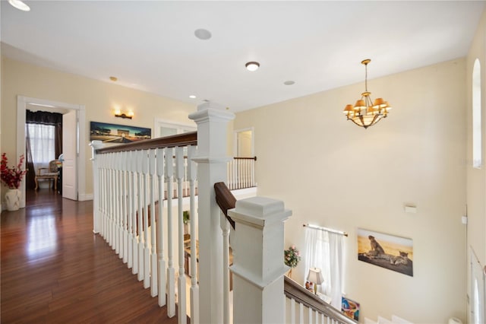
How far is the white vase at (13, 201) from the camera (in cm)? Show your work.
Opposite edges: (13, 188), (13, 211)
Real size ≈ 38.4 cm
Apparent size = 211 − 188 = 23 px
Focal length ≈ 190 px
Distance from the camera = focal length × real size / apparent size = 190 × 38.4 / 23 = 317.2 cm
